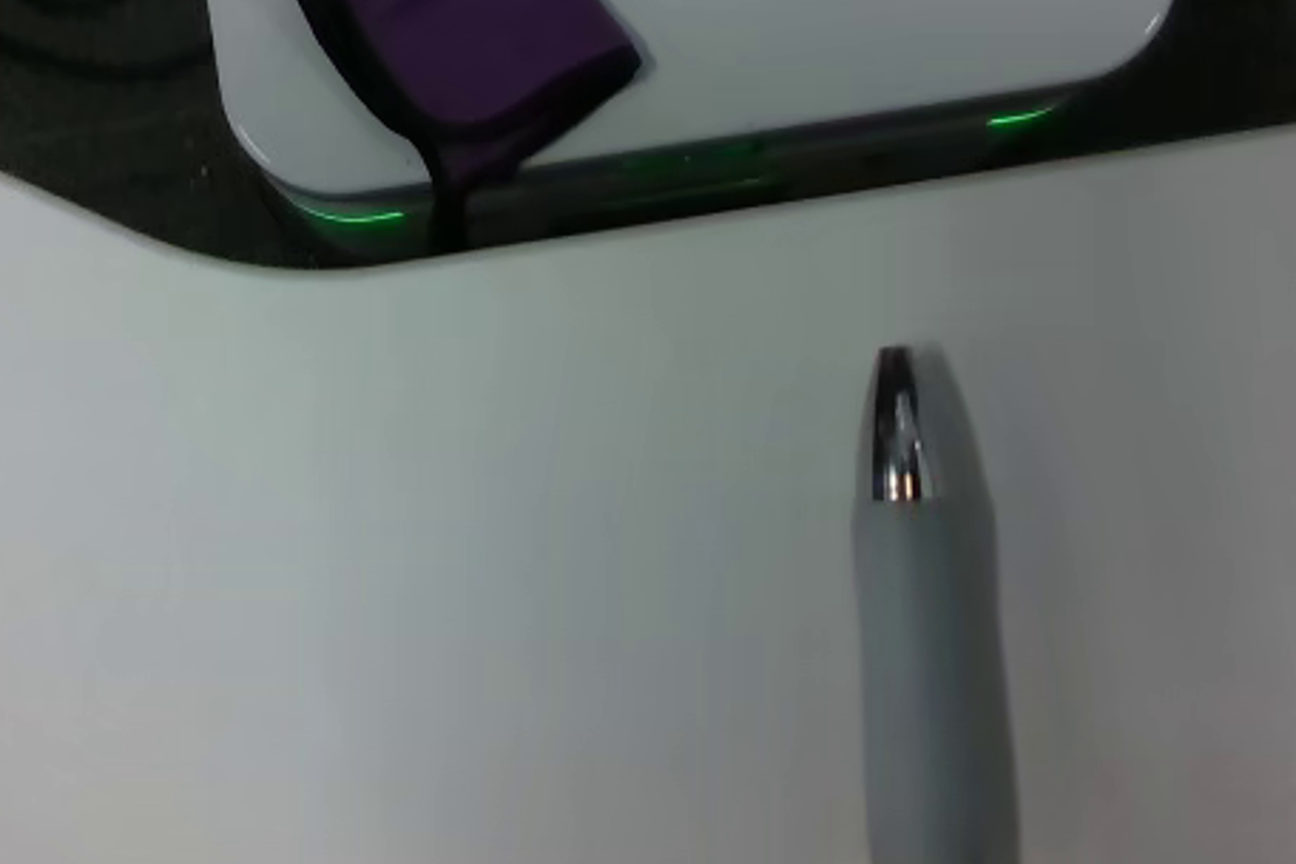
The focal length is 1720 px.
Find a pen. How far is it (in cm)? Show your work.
Pixel: (925, 791)
Endpoints: (863, 665), (971, 658)
Apparent size = √((971 − 863)² + (665 − 658)²) = 108 px
Physical size ≈ 1.1 cm
Depth = focal length × physical size / apparent size = 1720 × 1.1 / 108 = 17.5 cm
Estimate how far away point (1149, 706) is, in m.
0.186
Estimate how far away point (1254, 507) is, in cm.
18.7
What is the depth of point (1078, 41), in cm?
69.1
